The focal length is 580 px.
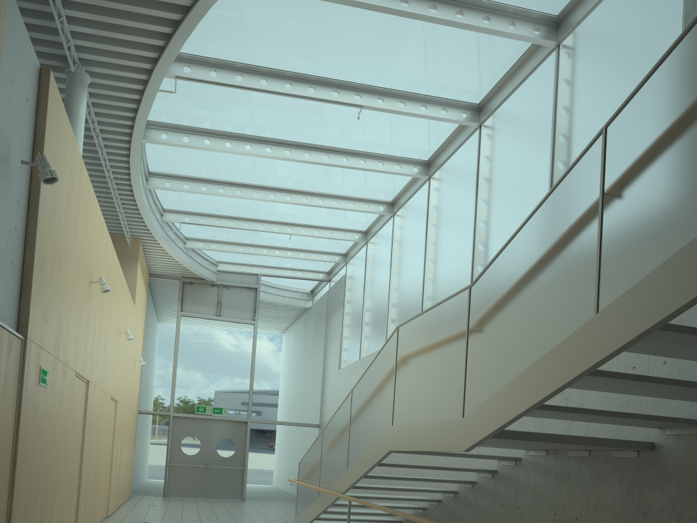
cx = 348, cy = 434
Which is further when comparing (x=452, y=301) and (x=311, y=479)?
(x=311, y=479)

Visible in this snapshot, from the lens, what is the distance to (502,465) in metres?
6.63

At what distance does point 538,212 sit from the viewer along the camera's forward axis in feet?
11.6

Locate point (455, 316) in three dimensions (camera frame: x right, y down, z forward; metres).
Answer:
(0.84, -0.93, 4.55)

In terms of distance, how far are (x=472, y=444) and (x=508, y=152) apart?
476 cm

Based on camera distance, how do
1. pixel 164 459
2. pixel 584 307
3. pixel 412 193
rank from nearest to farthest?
pixel 584 307, pixel 412 193, pixel 164 459

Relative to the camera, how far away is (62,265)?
17.2ft

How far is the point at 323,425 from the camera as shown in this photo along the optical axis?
15398 millimetres

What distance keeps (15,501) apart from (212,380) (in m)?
11.0

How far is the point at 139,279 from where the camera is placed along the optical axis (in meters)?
12.4

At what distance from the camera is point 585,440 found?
434cm

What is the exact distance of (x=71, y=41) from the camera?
575 centimetres

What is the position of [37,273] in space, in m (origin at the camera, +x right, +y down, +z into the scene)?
(-2.39, -1.24, 4.44)

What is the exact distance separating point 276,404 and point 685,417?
12.2 meters

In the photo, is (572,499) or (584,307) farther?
(572,499)

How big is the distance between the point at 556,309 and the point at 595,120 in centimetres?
342

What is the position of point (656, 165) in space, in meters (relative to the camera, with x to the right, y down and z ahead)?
(1.40, -1.22, 2.63)

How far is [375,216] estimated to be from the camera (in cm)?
1186

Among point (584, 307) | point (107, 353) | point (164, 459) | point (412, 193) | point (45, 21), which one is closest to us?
point (584, 307)

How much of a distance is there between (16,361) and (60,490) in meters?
2.12

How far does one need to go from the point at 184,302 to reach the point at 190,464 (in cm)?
422

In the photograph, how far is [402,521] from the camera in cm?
946
